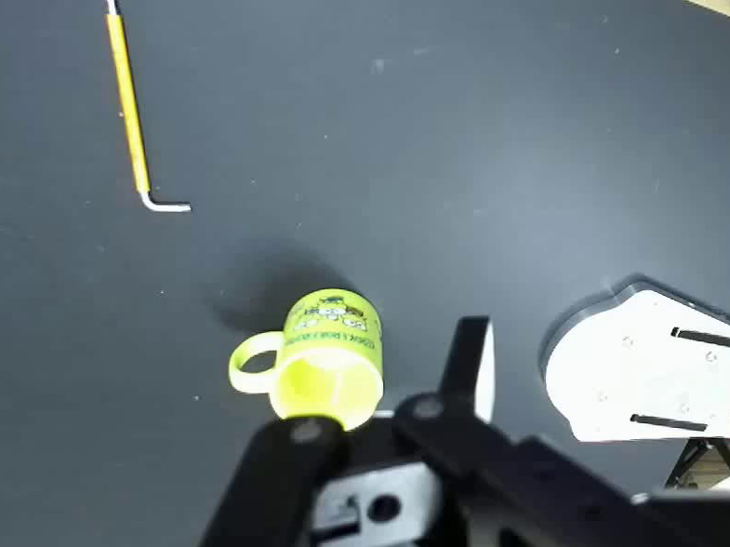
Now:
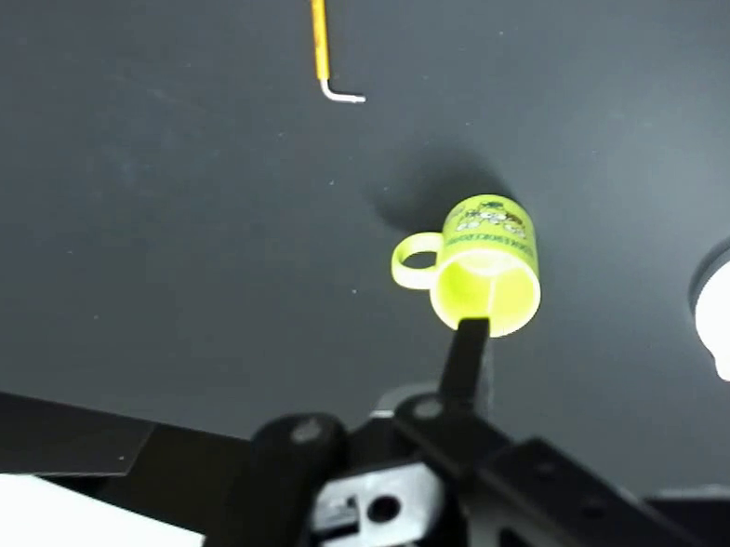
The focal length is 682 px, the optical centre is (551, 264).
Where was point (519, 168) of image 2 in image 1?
[357, 259]
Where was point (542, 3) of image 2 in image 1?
[361, 108]
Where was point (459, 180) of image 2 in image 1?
[298, 276]
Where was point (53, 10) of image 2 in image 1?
out of view
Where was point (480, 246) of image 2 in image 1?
[317, 344]
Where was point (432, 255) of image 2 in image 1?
[273, 355]
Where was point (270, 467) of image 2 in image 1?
on the gripper
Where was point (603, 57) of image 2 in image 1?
[427, 153]
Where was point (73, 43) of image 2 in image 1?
out of view
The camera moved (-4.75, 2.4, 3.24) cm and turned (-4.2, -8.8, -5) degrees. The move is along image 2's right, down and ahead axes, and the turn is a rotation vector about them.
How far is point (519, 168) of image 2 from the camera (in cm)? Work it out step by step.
Match in image 1: (357, 259)
Lens distortion: small
Without the rotation = (357, 259) rotated by (4.2, 8.8, 5) degrees = (469, 198)
Shift in x = 469 − 519 = -50 px
Pixels from centre = 469 − 551 = -82 px
Depth = (focal length × move right − pixels from centre × move ahead) ÷ shift = (682 × (-4.75) − (-82) × 3.24) ÷ (-50) = (-3239.5 − (-265.68)) ÷ (-50) = -2973.82 ÷ (-50) = 59.5 cm
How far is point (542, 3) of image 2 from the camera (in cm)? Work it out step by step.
Match in image 1: (361, 108)
Lens distortion: small
Without the rotation = (361, 108) rotated by (4.2, 8.8, 5) degrees = (484, 48)
Shift in x = 484 − 542 = -58 px
Pixels from centre = 484 − 551 = -67 px
Depth = (focal length × move right − pixels from centre × move ahead) ÷ shift = (682 × (-4.75) − (-67) × 3.24) ÷ (-58) = (-3239.5 − (-217.08)) ÷ (-58) = -3022.42 ÷ (-58) = 52.1 cm
